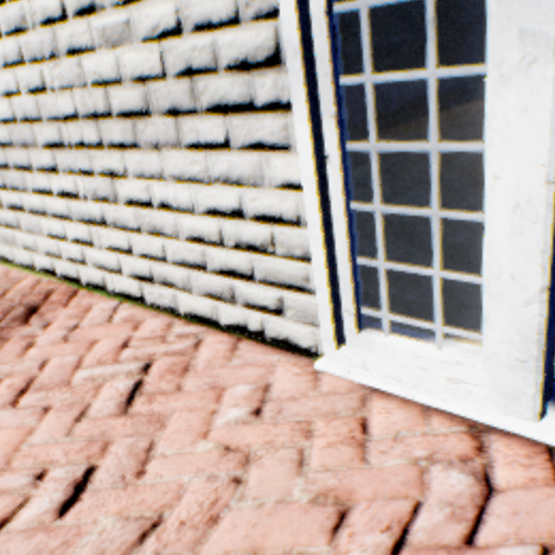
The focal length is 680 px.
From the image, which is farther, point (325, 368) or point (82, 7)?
point (82, 7)

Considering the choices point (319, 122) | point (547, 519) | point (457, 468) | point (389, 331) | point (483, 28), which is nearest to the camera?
point (547, 519)

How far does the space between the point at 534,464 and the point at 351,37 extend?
137 inches

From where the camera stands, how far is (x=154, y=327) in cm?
311

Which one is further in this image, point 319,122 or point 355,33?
point 355,33

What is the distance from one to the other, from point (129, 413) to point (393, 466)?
99cm

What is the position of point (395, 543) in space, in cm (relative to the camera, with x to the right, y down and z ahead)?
(30, 67, 171)

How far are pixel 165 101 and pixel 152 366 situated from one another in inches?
39.0

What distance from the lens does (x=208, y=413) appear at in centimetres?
238

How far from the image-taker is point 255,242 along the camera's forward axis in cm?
247

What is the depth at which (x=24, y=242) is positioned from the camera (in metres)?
3.86

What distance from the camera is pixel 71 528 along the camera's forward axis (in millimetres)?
1864

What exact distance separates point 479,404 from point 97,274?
6.66 ft

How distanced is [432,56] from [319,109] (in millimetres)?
3188

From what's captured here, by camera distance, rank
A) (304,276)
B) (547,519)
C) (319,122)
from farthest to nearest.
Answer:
1. (304,276)
2. (319,122)
3. (547,519)

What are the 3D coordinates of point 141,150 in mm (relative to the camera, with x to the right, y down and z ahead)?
(-531, -468, 2717)

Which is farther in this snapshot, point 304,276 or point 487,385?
point 304,276

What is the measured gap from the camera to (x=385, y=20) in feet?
15.9

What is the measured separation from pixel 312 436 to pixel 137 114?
4.43 ft

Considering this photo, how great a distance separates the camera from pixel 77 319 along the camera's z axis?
333cm

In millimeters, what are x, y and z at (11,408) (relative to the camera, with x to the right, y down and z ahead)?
(-1065, 517, 2577)

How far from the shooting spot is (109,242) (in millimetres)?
3169

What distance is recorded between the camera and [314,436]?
2173mm
